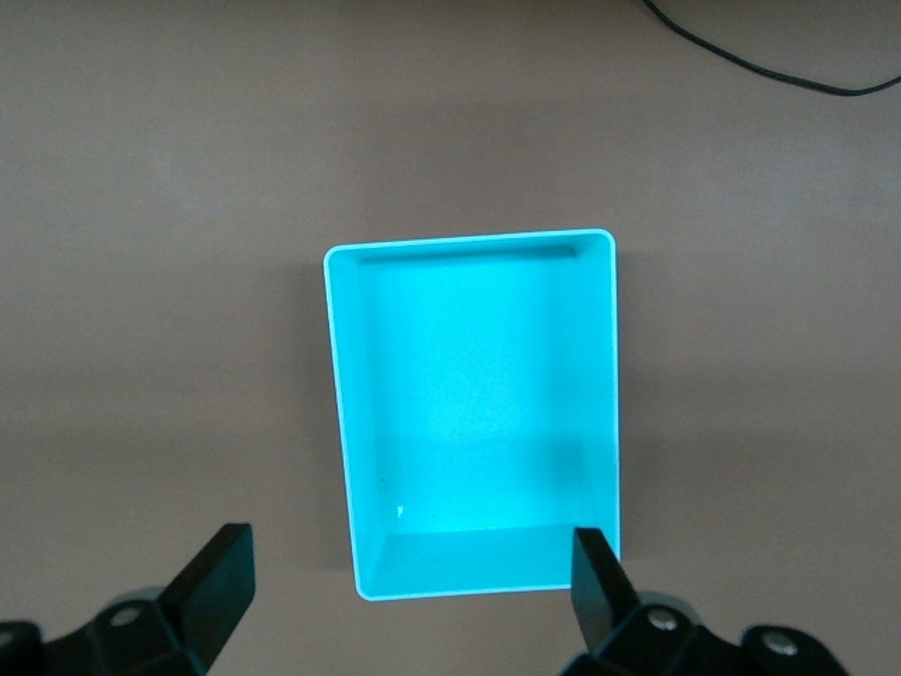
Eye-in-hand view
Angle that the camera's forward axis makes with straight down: 8°
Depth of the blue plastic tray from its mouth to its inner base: 10 cm
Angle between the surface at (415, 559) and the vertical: 4°
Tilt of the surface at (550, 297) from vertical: 89°
